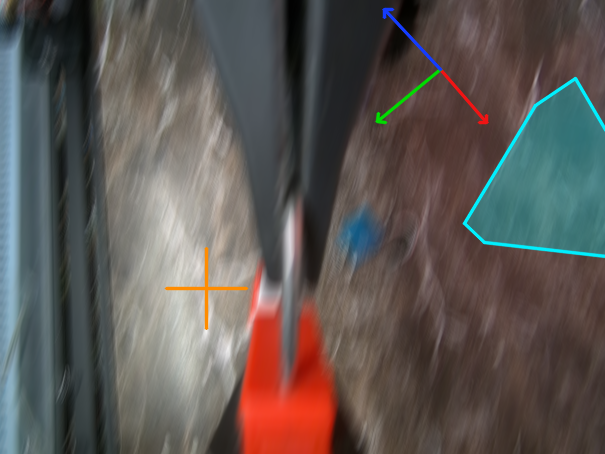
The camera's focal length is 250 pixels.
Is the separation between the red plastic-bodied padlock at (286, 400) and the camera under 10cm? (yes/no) yes
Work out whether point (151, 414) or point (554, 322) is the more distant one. point (554, 322)
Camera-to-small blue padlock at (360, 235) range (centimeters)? 26.8cm
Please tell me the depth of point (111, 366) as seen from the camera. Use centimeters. 23.8cm
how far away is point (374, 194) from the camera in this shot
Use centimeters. 29.3cm
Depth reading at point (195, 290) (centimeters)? 25.7cm
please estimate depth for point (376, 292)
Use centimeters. 27.1cm
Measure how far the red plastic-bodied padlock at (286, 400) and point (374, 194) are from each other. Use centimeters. 26.1cm
